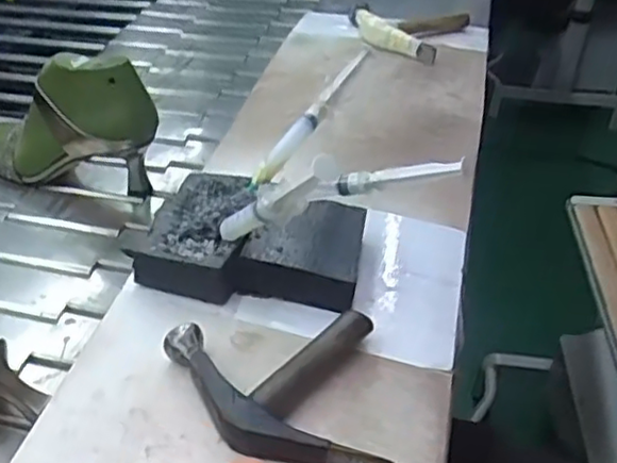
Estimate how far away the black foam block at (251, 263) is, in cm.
55.5
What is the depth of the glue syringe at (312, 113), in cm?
59.6
